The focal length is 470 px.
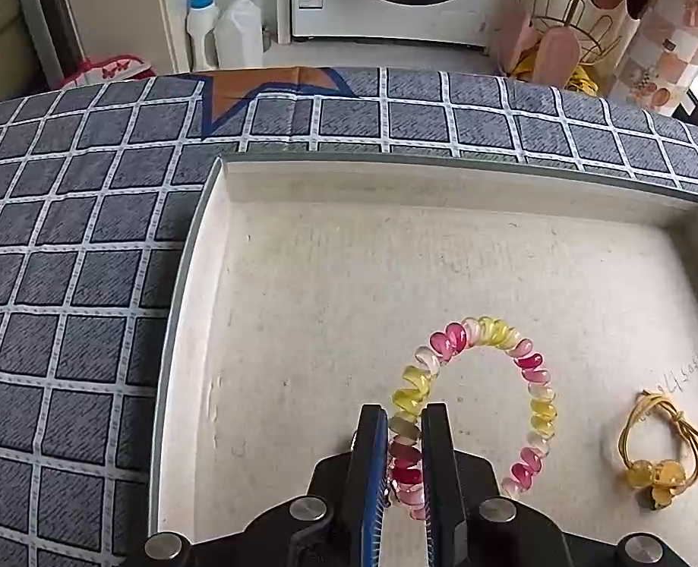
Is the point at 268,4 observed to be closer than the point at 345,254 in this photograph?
No

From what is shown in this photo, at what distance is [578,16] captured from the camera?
1049mm

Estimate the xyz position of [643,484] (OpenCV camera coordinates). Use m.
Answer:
(0.127, 0.089, 0.162)

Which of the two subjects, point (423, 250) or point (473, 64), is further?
point (473, 64)

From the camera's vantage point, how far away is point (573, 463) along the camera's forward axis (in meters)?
0.175

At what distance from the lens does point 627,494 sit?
16.6cm

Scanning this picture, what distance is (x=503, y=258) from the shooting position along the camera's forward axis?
229mm

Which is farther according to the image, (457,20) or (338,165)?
(457,20)

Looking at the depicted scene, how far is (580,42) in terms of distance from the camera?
108.8 centimetres

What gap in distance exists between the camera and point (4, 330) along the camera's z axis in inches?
8.07

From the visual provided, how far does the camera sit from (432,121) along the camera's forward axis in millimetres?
282

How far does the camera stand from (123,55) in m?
0.909

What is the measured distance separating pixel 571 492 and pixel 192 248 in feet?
0.632

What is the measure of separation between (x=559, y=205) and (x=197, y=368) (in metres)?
0.203

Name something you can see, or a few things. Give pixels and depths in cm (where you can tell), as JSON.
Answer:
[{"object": "shallow white tray", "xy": [219, 266], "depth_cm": 22.3}, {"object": "blue-grey checked cloth", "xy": [44, 311], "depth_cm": 21.2}, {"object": "slipper rack", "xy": [574, 4], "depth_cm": 97.1}, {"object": "pink-and-yellow spiral hair tie", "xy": [522, 357]}]

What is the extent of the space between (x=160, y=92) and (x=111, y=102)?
1.54 inches

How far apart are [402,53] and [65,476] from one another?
4.374 feet

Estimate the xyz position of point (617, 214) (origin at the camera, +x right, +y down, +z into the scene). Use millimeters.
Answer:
(156, -42, 241)
